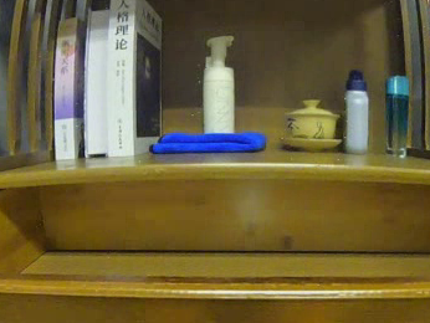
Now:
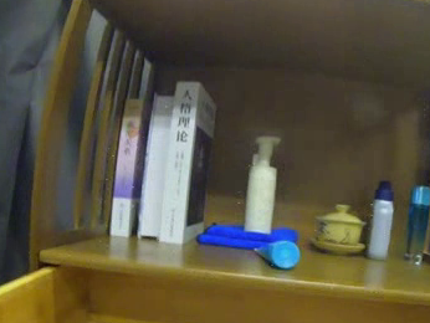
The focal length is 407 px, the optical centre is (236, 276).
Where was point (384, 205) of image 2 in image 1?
[358, 95]
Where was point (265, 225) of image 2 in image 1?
[226, 126]
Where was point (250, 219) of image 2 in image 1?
[209, 122]
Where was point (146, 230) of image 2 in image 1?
[93, 148]
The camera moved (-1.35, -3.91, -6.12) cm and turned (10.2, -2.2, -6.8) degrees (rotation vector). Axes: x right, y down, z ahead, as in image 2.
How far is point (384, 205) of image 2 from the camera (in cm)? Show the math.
In image 1: (358, 95)
Lens distortion: too large to triangulate
Estimated depth ≈ 58.0 cm
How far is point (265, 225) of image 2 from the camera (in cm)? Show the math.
In image 1: (226, 126)
Lens distortion: too large to triangulate
Estimated depth ≈ 61.4 cm
